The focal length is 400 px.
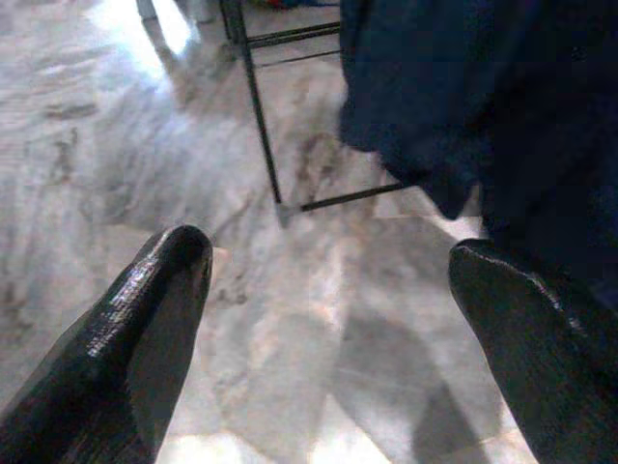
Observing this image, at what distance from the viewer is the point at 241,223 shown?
3.063 feet

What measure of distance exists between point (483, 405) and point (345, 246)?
1.327ft

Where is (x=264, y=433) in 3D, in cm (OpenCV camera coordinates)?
(-8.7, 34.5, 67.7)

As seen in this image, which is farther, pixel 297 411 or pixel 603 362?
pixel 297 411

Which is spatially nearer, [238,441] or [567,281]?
[567,281]

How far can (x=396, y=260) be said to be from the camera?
85.9 centimetres

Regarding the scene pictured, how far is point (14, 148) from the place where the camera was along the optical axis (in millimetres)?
1129

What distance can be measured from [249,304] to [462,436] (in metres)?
0.455

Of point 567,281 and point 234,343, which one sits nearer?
point 567,281

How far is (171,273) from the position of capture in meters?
0.075

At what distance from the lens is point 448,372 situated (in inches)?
28.46

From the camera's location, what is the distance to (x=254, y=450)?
0.662 meters

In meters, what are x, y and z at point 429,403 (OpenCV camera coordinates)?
(0.201, 0.300, 0.694)

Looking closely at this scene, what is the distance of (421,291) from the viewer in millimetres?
815

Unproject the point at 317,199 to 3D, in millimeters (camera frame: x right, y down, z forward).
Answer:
(6, -81, 964)

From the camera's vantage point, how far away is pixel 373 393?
70.6cm

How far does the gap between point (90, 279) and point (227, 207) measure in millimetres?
342

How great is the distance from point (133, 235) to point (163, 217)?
0.080m

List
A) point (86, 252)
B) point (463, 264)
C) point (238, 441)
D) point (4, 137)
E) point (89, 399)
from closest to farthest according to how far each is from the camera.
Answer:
point (89, 399) → point (463, 264) → point (238, 441) → point (86, 252) → point (4, 137)

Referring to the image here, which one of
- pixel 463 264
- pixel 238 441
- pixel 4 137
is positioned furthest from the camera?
pixel 4 137

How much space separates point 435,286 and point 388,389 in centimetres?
23.4

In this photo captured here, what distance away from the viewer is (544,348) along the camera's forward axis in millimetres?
68

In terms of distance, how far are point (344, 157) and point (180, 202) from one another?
435 mm
